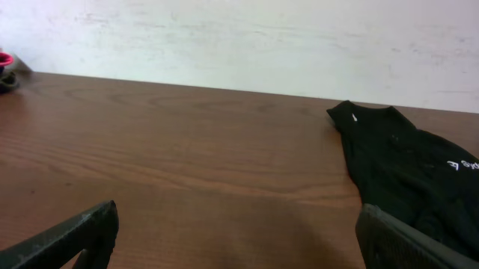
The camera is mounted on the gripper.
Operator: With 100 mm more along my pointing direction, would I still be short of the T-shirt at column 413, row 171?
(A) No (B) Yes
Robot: B
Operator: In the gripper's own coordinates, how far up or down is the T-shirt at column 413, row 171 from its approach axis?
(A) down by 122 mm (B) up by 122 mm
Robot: A
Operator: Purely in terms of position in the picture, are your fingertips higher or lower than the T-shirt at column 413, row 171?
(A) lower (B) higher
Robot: A
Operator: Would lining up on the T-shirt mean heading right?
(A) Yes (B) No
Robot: A
